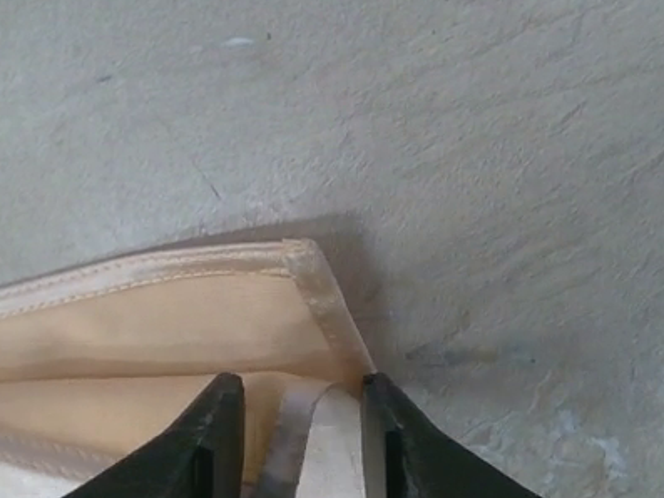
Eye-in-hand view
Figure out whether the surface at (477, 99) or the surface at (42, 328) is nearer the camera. The surface at (477, 99).
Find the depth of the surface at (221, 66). 14.8 cm.
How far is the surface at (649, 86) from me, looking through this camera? 13.1 cm.
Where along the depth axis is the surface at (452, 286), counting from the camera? 14.7 cm.
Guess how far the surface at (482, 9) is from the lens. 13.5 cm.
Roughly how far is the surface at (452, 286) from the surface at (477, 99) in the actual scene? 3.6 cm.
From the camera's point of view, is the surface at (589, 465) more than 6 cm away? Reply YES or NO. YES.
